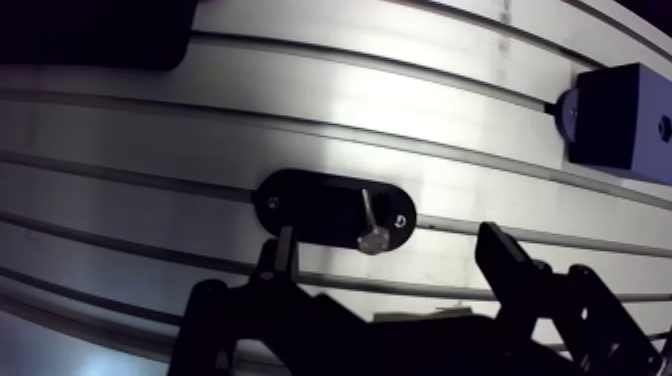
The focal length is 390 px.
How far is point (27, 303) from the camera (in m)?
0.25
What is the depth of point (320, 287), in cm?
25.9
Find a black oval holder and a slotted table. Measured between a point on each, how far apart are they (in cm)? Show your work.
Black oval holder: pixel (301, 205), depth ≈ 23.6 cm
Slotted table: pixel (179, 130), depth ≈ 23.8 cm
Difference in the image plane ≈ 9.4 cm
Depth difference = 23.8 - 23.6 = 0.2 cm
Straight-line distance = √(difference in the image plane² + depth difference²) = √(9.4² + 0.2²) = 9.4 cm
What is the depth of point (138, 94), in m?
0.23
